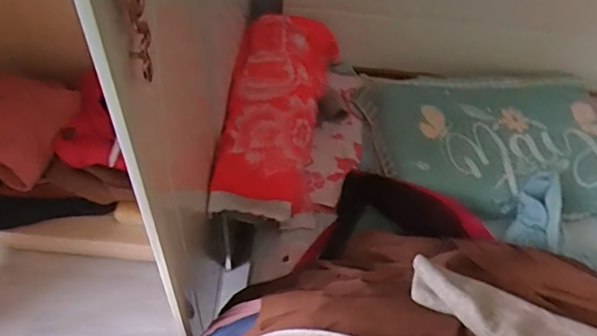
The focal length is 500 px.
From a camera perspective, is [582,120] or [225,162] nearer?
[225,162]

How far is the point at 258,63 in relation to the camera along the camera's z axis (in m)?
1.22

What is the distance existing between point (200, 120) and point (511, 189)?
75.1cm

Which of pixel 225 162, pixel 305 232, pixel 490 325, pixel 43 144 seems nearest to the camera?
pixel 490 325

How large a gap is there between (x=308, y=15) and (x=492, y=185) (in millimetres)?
630

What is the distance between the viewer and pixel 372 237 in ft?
3.50

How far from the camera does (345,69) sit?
137.8 cm

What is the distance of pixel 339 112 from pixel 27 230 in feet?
3.00

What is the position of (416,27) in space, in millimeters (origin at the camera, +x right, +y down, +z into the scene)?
(320, -382, 1366)

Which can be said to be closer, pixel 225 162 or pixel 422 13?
pixel 225 162

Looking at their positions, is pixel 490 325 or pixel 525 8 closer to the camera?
pixel 490 325

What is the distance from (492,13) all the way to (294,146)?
2.537ft

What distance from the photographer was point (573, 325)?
0.77m

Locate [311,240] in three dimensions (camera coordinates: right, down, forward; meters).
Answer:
(0.031, 0.166, 1.158)

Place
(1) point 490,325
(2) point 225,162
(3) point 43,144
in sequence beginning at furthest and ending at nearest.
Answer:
(3) point 43,144, (2) point 225,162, (1) point 490,325

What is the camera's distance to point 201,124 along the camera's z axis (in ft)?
3.94

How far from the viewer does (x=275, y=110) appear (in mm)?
1141

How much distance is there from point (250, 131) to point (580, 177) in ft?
2.54

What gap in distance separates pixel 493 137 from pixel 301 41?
0.53 m

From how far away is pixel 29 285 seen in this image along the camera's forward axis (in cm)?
154.0

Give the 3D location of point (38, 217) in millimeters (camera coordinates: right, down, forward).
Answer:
(-715, 137, 1406)

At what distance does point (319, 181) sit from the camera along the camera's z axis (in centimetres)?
125.4

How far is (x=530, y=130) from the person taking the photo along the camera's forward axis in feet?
4.10
